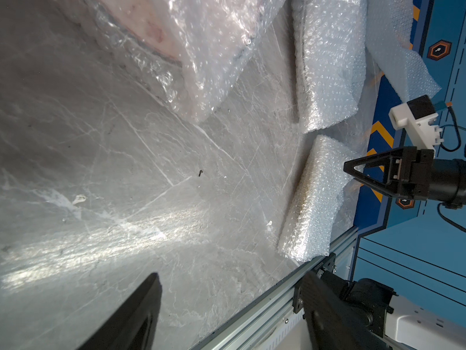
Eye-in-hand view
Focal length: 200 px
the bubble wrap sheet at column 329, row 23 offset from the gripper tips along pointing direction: 0.220 m
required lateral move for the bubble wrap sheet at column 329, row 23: right
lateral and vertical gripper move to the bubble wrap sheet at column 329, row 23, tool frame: right: 0.115 m, up: 0.130 m
